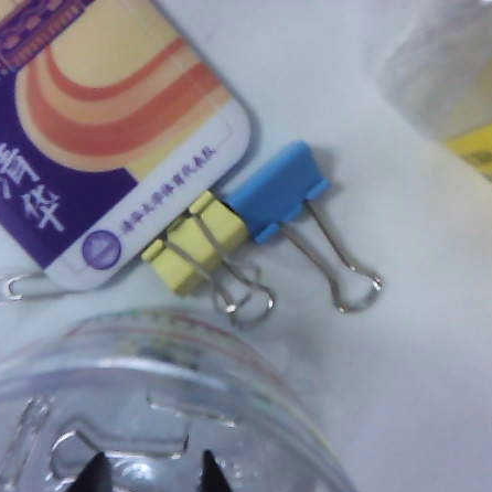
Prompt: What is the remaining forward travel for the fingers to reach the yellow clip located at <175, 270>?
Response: Still 5.1 centimetres.

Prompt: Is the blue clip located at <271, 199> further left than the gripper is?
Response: no

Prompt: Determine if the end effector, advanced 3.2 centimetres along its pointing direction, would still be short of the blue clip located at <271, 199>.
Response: yes

